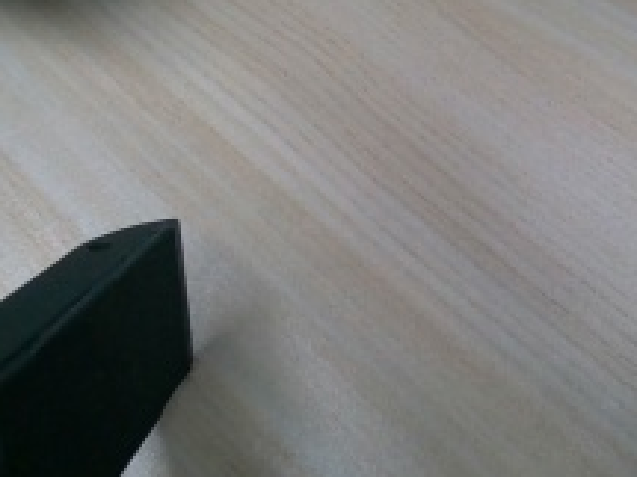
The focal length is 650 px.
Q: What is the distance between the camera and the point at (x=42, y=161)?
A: 4.8 inches
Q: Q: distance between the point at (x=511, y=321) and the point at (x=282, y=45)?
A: 2.7 inches
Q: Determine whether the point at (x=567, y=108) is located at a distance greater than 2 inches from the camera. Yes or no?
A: Yes
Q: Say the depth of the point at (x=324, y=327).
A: 4.0 inches
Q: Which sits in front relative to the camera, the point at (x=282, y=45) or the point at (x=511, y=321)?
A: The point at (x=511, y=321)
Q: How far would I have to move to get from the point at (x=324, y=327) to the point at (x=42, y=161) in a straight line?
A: 2.4 inches
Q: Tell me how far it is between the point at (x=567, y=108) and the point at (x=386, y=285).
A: 1.8 inches
